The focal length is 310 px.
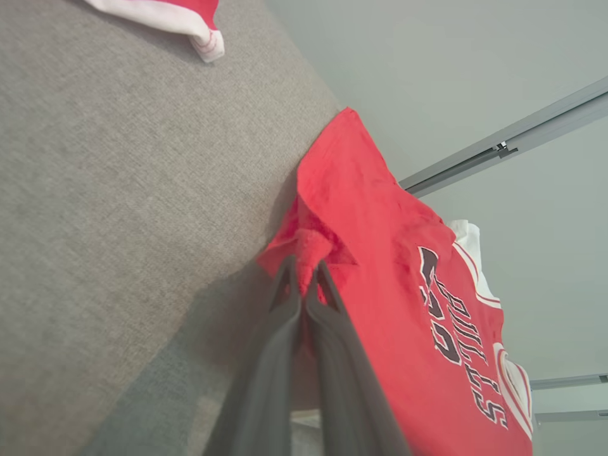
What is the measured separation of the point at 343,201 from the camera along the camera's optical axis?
0.231 meters

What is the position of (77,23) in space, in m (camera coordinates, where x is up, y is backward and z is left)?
(0.092, -0.139, 0.102)

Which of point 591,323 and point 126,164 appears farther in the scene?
point 591,323

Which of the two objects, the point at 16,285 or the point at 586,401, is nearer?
the point at 16,285

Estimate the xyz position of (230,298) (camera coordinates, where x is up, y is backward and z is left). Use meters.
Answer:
(-0.033, -0.145, 0.035)

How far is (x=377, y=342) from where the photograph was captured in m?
0.175

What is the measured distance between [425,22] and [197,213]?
565 mm

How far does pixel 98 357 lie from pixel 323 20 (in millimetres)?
619

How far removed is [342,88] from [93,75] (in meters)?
0.558

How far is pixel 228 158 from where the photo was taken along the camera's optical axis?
17.6cm

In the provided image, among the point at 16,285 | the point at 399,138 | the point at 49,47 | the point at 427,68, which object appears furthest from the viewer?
the point at 399,138

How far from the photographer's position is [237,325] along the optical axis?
0.143 metres

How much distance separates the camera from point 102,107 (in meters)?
0.134

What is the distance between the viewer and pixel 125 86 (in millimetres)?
145

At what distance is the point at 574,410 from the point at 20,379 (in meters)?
1.500

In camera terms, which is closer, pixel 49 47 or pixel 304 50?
pixel 49 47

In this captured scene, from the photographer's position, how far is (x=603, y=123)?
55.7 cm

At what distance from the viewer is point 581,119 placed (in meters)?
0.564

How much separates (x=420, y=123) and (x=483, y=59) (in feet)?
0.482

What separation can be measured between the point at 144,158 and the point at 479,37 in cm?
60.0

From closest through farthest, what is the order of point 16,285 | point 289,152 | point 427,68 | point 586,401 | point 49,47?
point 16,285 → point 49,47 → point 289,152 → point 427,68 → point 586,401

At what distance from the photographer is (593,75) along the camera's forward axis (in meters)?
0.511

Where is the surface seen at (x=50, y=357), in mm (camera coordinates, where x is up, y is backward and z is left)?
(-41, -94, 79)
